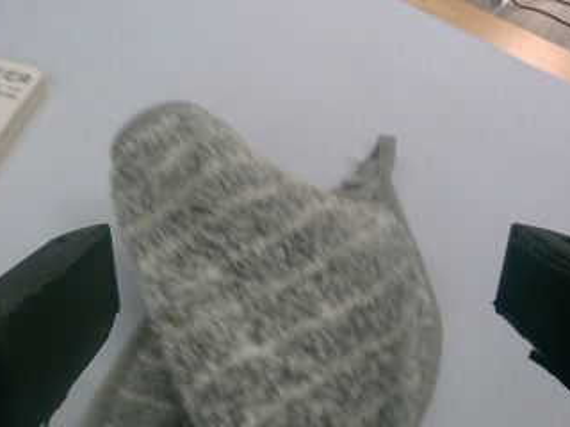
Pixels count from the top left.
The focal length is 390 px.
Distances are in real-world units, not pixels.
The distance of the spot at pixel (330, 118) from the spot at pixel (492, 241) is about 4.7 in.
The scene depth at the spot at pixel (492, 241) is 8.7 in.
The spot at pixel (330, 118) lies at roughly 9.8 in from the camera.
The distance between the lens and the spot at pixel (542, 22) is 66.3 in.
